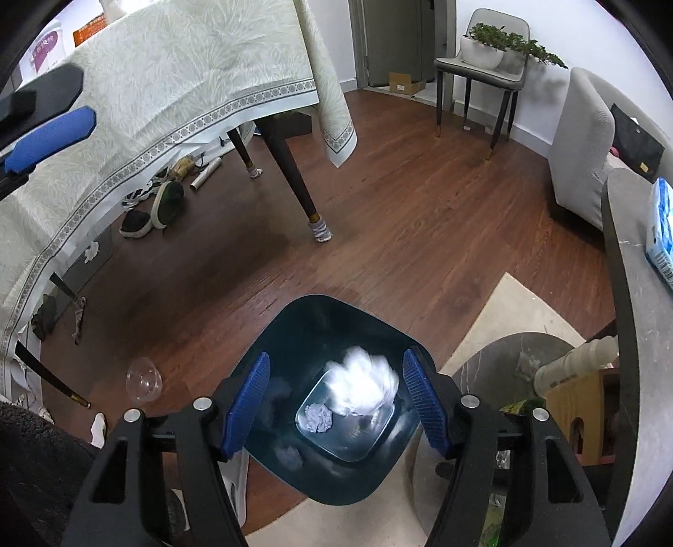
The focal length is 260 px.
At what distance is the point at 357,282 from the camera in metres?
0.685

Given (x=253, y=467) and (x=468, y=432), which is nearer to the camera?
(x=468, y=432)

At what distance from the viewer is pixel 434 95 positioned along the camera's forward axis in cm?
152.9

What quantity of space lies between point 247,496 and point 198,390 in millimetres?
299

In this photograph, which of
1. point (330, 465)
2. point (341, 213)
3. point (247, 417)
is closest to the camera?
point (247, 417)

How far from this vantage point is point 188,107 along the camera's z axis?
0.268 meters

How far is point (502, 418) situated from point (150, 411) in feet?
2.648

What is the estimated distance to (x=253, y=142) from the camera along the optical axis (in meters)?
1.273

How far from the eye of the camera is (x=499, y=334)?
1.807 feet

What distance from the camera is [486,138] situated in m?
1.097

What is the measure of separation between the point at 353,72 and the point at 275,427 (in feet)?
7.730

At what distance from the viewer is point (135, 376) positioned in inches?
22.96

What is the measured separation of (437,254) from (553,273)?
16.77 inches

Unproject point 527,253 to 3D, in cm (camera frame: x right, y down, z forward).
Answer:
(62.4, -9.8, 67.1)

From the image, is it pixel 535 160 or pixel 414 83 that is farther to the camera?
pixel 414 83

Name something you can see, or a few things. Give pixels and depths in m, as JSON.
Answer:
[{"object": "smaller wad", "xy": [319, 418], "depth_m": 0.477}, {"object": "dark teal trash bin", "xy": [295, 320], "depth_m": 0.362}, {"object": "blurred crumpled paper ball", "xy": [364, 385], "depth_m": 0.491}]

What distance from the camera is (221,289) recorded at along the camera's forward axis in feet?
2.366

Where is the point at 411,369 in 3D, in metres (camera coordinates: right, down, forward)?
(0.033, 0.037, 0.106)
